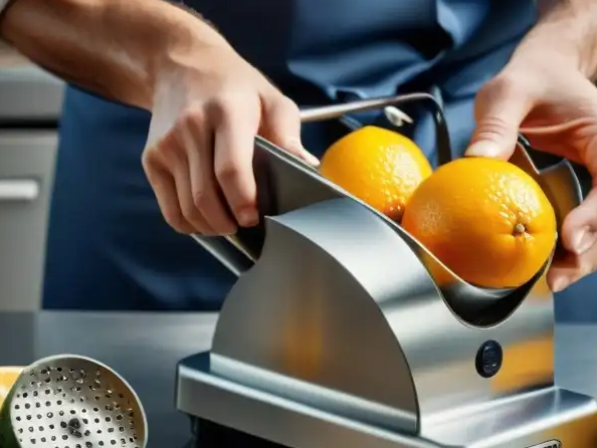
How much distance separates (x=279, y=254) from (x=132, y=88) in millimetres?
359

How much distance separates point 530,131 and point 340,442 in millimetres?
317

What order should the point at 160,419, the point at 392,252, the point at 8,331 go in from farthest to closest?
the point at 8,331 → the point at 160,419 → the point at 392,252

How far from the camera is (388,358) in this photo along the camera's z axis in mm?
817

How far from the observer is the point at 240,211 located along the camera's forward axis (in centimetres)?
89

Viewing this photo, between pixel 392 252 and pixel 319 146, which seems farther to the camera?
pixel 319 146

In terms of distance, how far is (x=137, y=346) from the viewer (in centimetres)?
120

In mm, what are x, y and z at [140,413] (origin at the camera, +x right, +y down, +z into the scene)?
(-92, 111, 882)

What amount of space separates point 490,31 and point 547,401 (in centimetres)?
67

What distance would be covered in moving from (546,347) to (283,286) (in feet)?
0.52

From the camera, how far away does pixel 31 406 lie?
0.86 m

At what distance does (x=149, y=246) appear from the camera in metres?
1.47

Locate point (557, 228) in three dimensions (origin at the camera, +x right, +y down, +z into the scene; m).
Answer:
(0.16, 0.00, 0.93)

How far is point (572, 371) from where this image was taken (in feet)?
3.69

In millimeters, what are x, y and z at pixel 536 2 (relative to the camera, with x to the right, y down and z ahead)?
(227, -211, 1433)

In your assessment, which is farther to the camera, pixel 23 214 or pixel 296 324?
pixel 23 214

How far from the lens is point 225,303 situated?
0.92 meters

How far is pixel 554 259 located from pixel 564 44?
32 centimetres

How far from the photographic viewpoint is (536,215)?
835 millimetres

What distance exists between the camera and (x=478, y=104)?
3.36 ft

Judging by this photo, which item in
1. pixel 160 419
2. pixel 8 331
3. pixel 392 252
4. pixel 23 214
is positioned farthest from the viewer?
pixel 23 214

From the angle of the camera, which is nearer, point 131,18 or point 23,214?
point 131,18

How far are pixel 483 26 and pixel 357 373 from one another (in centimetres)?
71
